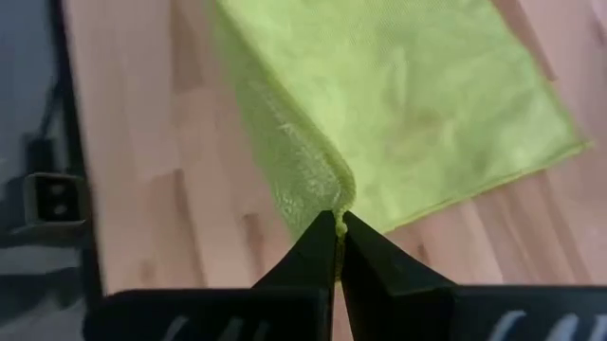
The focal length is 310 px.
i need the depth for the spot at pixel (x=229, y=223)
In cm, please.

25.2 centimetres

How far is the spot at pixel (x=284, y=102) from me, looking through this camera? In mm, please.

249 millimetres

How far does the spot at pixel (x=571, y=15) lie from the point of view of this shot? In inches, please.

9.2 inches

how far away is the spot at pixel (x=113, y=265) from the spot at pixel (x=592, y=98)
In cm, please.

40.1 centimetres

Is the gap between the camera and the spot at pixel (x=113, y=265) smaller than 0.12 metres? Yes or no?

No

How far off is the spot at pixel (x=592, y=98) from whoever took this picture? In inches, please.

8.7 inches

